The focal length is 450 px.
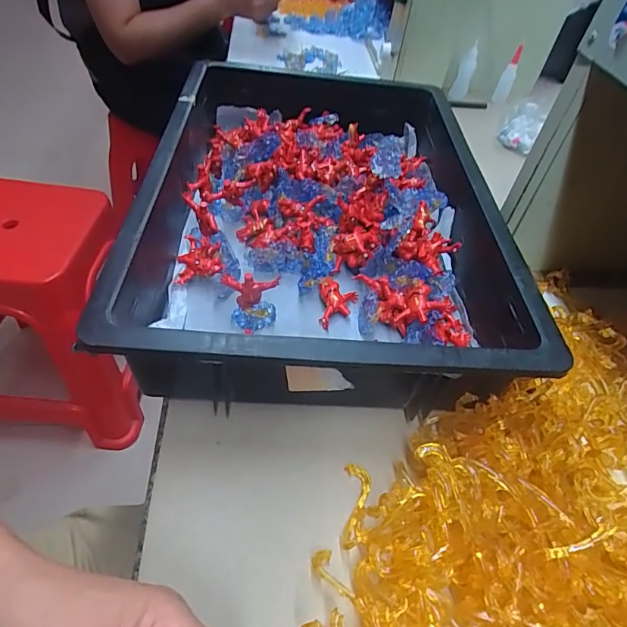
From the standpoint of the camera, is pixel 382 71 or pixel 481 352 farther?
pixel 382 71

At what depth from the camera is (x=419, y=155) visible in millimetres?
570

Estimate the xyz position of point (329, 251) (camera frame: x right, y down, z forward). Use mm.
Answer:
(16, -60, 430)

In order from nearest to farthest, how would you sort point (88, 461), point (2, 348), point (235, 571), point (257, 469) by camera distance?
point (235, 571), point (257, 469), point (88, 461), point (2, 348)

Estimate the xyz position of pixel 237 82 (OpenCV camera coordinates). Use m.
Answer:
(-0.095, -0.289, 0.564)

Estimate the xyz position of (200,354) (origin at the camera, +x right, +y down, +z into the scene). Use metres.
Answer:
(-0.066, 0.024, 0.265)

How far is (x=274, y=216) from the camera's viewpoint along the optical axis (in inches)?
18.16

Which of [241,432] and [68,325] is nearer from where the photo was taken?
[241,432]

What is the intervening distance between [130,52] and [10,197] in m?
0.452

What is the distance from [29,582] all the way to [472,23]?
861 mm

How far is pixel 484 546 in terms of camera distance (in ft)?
0.829

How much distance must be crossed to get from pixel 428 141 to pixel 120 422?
89.8 centimetres

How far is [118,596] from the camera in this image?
0.205 meters

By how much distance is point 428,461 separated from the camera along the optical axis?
0.289 metres

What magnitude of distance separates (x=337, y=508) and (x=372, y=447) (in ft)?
0.168

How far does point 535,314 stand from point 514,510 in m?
0.132

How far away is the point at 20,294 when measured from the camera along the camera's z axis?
786mm

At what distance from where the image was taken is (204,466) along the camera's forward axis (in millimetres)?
313

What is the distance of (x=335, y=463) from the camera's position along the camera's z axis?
32.4cm

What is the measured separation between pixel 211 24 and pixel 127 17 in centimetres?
16.5

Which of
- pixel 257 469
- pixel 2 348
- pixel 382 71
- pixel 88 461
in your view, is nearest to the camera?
pixel 257 469

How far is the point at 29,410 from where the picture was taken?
97.5 cm
